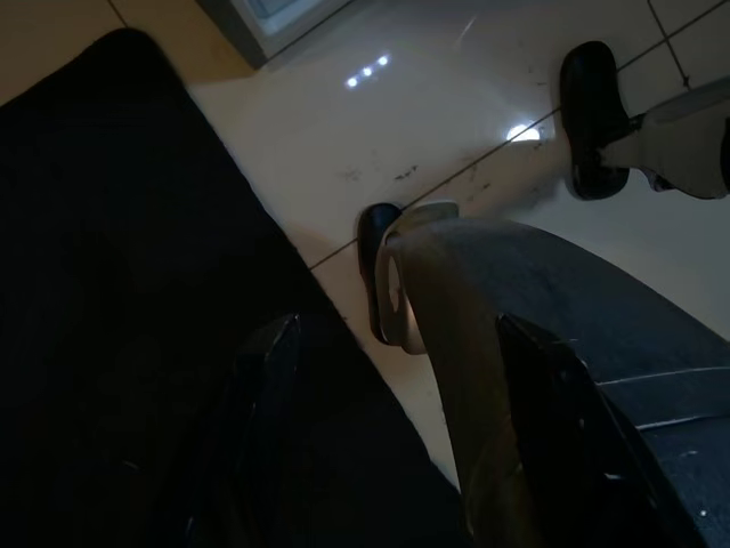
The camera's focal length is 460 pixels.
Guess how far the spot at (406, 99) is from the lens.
approx. 58.6 cm
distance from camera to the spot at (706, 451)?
approx. 10.2 cm
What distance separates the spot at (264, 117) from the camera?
approx. 58.2 cm
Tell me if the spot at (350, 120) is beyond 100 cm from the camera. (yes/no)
no
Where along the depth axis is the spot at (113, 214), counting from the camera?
approx. 59.2 cm
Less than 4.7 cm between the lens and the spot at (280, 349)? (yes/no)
no
